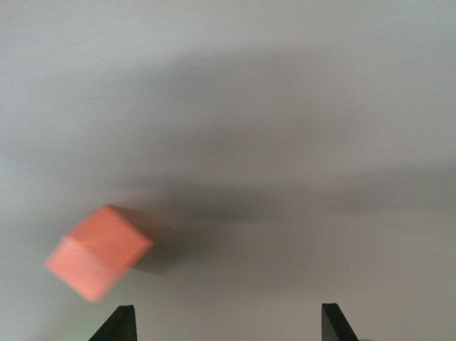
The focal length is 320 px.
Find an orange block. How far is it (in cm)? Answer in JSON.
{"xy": [98, 251], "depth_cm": 29.4}
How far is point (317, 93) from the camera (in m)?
0.243
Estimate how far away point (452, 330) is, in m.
0.307
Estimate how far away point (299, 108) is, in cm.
25.2
